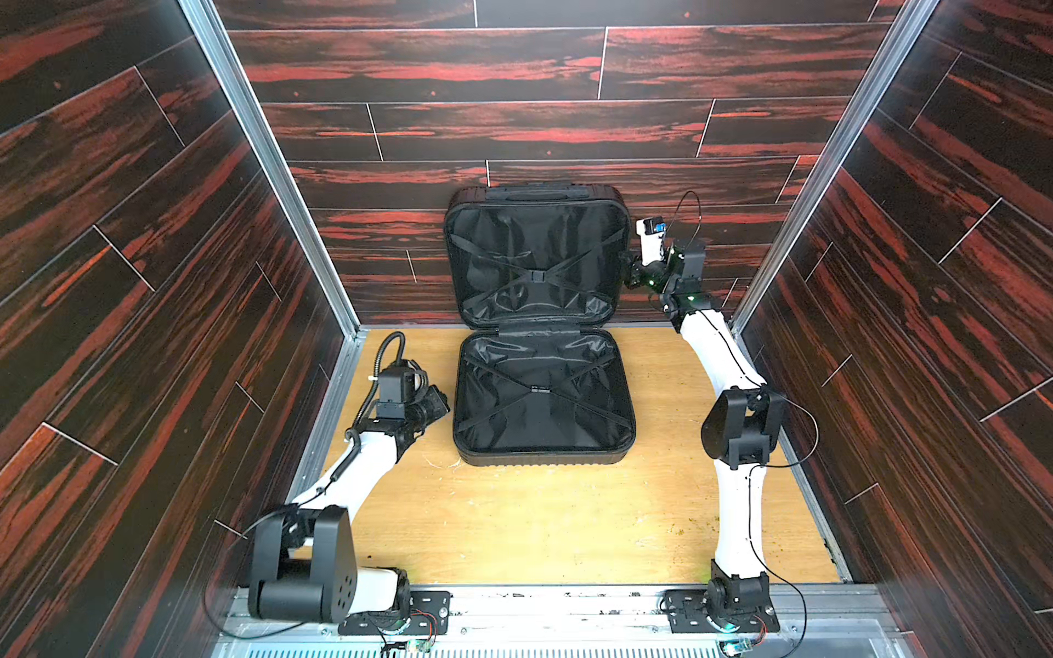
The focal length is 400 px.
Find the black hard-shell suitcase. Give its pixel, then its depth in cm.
(537, 270), 97.8 cm
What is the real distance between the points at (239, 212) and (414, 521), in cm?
71.8
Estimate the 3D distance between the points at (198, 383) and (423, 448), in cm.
44.9
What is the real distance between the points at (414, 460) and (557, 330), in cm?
49.0
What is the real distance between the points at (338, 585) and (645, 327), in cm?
101.7
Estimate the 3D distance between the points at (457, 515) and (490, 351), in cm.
42.7
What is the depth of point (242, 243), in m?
0.79
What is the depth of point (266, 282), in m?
0.87
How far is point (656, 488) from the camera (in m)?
0.92
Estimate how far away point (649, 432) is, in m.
1.00
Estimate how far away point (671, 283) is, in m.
0.77
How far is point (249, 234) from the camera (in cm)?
81.1
